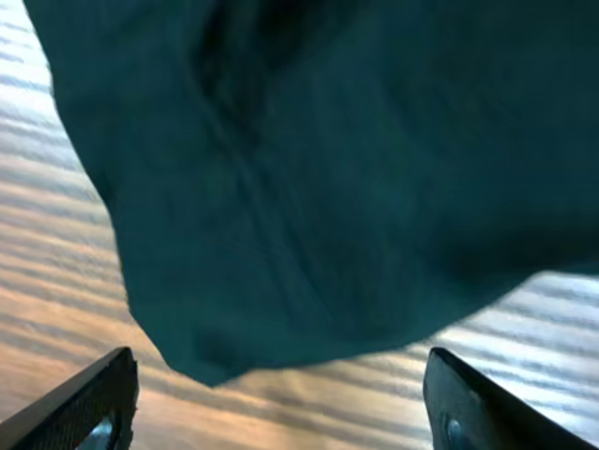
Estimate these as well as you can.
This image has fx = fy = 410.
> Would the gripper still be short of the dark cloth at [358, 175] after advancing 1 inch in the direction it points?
Yes
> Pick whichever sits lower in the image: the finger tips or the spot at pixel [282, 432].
The spot at pixel [282, 432]
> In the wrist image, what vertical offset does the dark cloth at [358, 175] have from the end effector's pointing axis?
Up by 1.2 inches
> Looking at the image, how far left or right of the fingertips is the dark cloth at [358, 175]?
Right by 0.9 inches
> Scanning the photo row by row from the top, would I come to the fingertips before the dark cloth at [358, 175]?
No
